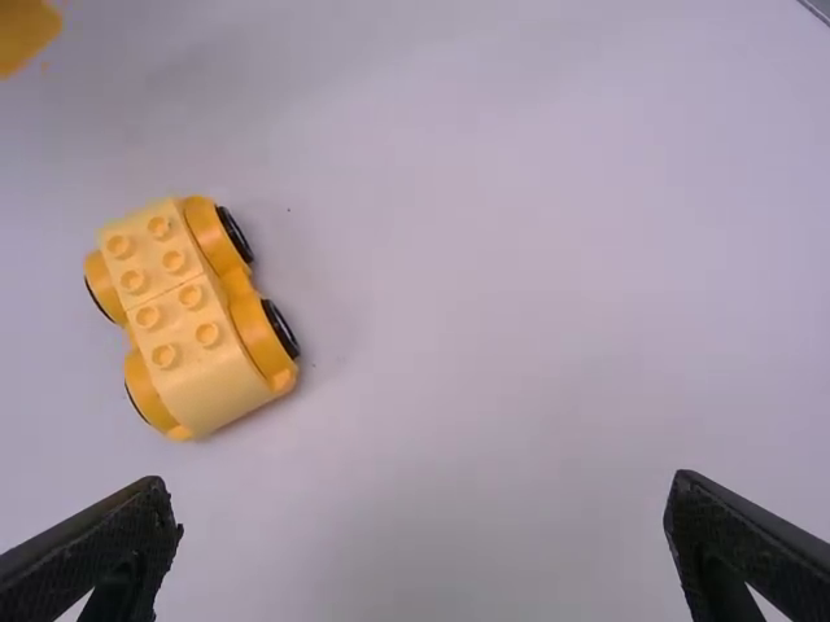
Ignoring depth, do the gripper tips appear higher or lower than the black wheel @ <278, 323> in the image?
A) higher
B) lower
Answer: B
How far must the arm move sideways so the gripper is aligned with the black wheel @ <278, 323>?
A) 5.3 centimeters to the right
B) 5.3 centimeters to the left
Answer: B
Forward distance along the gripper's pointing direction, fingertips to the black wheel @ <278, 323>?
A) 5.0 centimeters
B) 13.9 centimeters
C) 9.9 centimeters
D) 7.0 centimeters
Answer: C
